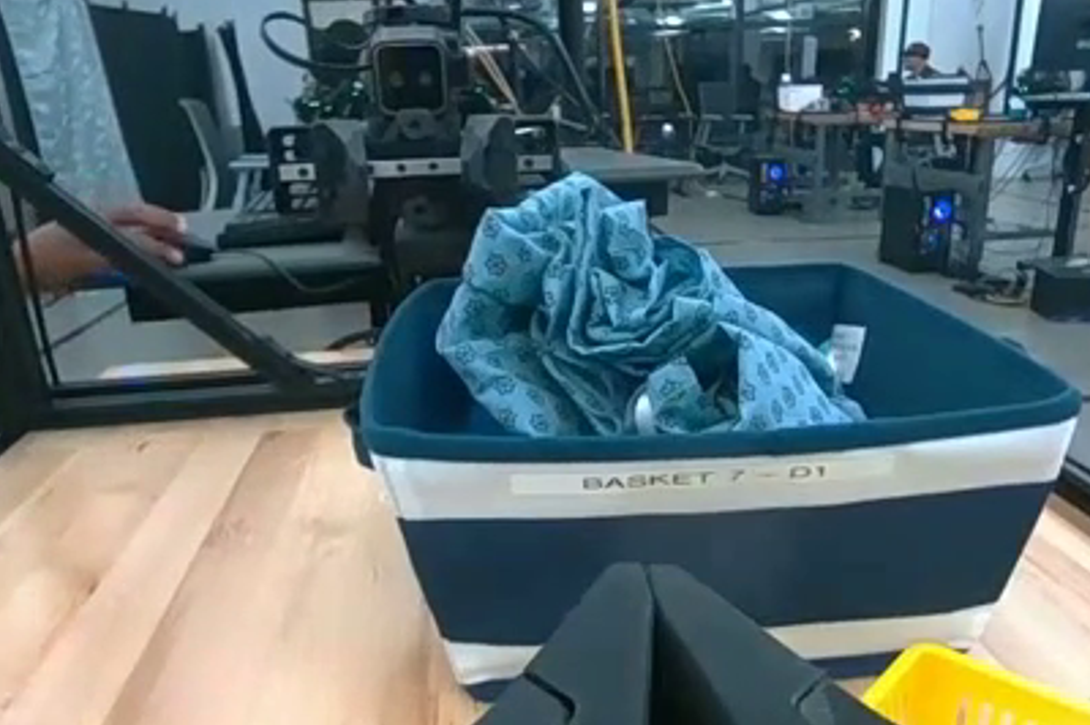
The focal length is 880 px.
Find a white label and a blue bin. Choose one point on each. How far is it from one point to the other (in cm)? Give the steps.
White label: at (704, 478), depth: about 32.1 cm
Blue bin: at (530, 535), depth: about 33.0 cm
Gap in the image plane: about 6.7 cm
Depth gap = 33.0 - 32.1 = 0.9 cm
Total distance = sqrt(gap in the image plane^2 + depth gap^2) = sqrt(6.7^2 + 0.9^2) = 6.8 cm
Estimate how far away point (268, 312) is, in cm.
105.6
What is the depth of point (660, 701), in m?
0.09
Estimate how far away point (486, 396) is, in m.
0.36
